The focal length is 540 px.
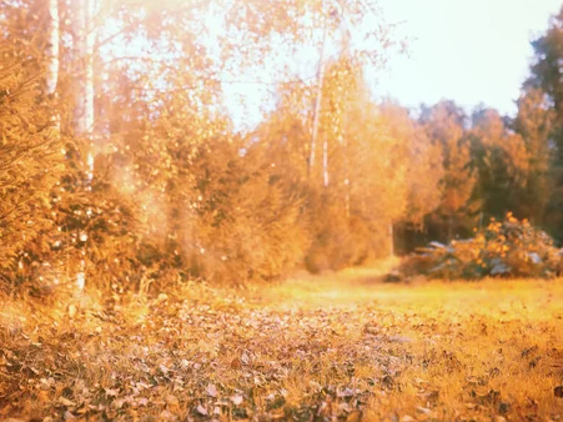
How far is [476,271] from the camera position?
14088 millimetres

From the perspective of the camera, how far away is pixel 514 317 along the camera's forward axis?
24.5 feet

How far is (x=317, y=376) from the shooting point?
4511mm

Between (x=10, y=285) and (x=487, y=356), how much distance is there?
5201mm

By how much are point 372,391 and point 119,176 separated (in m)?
5.32

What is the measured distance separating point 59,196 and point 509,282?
33.1ft

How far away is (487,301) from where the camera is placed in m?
9.64

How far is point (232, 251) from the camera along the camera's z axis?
437 inches

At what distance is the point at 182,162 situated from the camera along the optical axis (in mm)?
9508

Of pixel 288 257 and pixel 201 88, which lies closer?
pixel 201 88

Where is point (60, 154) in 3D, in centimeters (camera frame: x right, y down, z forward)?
(-245, -63, 588)

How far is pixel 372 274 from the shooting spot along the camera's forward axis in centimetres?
1879

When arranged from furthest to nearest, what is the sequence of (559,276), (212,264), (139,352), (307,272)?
(307,272) > (559,276) > (212,264) > (139,352)

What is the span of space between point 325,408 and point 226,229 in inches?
297

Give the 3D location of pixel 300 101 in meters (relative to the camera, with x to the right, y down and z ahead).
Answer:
(0.34, -1.98, 9.75)

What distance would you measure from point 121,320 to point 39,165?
218 cm

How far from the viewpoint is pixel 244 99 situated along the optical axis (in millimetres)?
9077

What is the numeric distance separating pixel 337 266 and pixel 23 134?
48.1ft

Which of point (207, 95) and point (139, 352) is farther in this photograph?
point (207, 95)

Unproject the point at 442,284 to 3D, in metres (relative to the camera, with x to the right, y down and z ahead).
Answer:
(3.99, 1.81, 13.46)

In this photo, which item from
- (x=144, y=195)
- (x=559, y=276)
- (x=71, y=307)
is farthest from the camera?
(x=559, y=276)

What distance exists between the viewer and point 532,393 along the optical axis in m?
3.89

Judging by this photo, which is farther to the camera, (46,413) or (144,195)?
(144,195)
